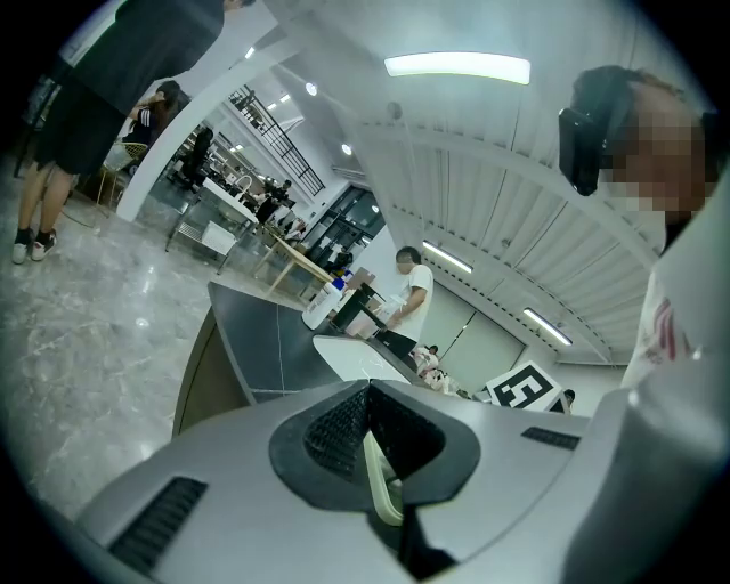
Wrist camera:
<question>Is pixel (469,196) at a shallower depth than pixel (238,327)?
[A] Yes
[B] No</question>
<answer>B</answer>
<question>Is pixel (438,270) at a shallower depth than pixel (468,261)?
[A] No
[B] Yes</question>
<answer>A</answer>
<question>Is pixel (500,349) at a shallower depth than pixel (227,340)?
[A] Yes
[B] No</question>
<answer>B</answer>
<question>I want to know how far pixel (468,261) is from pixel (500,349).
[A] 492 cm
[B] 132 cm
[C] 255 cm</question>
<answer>C</answer>
